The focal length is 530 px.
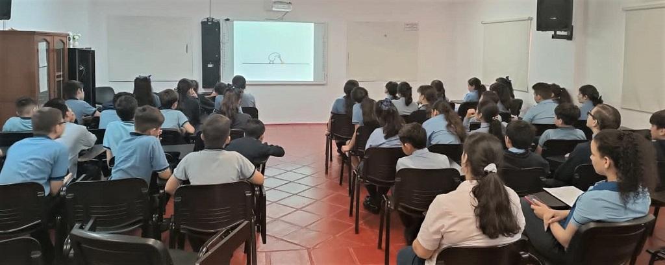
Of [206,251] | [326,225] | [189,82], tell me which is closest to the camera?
[206,251]

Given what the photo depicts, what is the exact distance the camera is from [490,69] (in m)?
8.78

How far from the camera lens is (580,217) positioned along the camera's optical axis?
2.28m

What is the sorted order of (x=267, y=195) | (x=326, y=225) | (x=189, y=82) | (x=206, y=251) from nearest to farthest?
1. (x=206, y=251)
2. (x=326, y=225)
3. (x=267, y=195)
4. (x=189, y=82)

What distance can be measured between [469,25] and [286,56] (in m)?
3.39

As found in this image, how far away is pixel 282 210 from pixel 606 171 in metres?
2.90

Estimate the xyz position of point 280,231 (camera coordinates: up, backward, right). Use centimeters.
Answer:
(-77, -411, -41)

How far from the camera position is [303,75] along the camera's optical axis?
9898mm

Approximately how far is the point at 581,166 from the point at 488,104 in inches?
42.4

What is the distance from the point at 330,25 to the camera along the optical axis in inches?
384

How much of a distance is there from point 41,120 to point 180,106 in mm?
2765

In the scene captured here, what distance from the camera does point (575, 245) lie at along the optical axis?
2.27 m

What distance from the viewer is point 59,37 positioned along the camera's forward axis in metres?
6.65

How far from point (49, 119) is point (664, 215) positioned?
15.9ft

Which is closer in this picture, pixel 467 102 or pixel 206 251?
pixel 206 251

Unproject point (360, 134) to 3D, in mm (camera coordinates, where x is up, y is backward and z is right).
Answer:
(-21, -4949, 258)

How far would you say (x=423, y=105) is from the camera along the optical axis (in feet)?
20.0

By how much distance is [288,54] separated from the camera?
32.0ft

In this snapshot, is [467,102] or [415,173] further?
[467,102]

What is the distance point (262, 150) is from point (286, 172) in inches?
89.5

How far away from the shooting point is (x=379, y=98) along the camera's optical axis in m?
10.2

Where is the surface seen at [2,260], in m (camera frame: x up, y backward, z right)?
(-0.59, -2.46, -1.54)

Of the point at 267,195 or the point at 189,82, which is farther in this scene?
the point at 189,82
